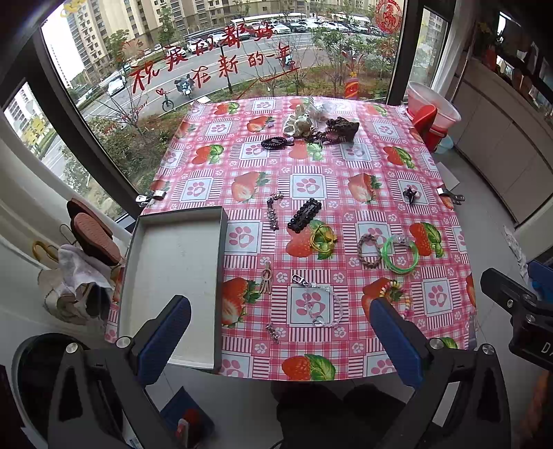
Need depth of pixel [255, 247] from the camera.
[1] 39.5 centimeters
[2] 69.2 centimeters
[3] 22.5 centimeters
[4] 12.8 centimeters

1

Tell me the distance from the viewpoint to pixel [337, 130].
[1] 33.7 centimeters
[2] 15.5 centimeters
[3] 49.7 centimeters
[4] 22.8 centimeters

3

Pixel [326, 203] is how far from pixel [377, 382]?
[1] 53.7 centimeters
[2] 122.4 centimeters
[3] 81.1 centimeters

3

